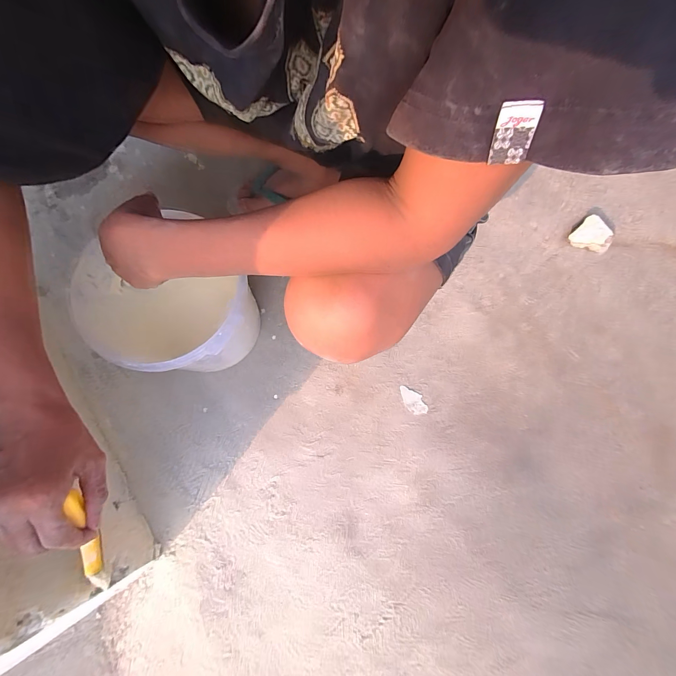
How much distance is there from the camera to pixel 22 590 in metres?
0.297

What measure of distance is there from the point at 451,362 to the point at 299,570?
0.426 metres

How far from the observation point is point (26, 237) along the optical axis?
0.939 feet

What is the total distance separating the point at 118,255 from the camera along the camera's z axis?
0.247 m

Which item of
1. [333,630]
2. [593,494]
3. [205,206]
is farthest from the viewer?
[205,206]

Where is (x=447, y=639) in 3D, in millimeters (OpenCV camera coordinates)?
(164, 450, 471)

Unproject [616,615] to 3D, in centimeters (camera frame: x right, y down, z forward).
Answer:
(42.5, 42.4, 48.0)

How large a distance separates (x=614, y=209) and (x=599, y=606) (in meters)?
0.731

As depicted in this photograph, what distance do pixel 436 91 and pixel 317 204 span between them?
0.100 meters

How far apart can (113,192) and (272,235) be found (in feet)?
2.173

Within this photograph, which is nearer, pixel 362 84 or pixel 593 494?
pixel 362 84

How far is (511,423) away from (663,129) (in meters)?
0.516

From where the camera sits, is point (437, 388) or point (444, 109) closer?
point (444, 109)

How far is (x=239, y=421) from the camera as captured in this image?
1.808ft

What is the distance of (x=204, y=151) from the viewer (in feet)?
1.445

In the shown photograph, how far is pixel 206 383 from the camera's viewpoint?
1.863ft

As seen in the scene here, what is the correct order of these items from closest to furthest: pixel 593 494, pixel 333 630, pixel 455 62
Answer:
pixel 455 62, pixel 333 630, pixel 593 494

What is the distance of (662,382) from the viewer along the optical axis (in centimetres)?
58.0

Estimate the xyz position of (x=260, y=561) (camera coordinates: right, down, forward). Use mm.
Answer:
(-122, 350, 494)

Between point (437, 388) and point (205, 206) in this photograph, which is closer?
point (437, 388)

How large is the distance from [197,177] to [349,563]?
0.801m

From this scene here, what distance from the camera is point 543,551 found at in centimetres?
50.4

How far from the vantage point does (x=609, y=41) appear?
0.369 feet
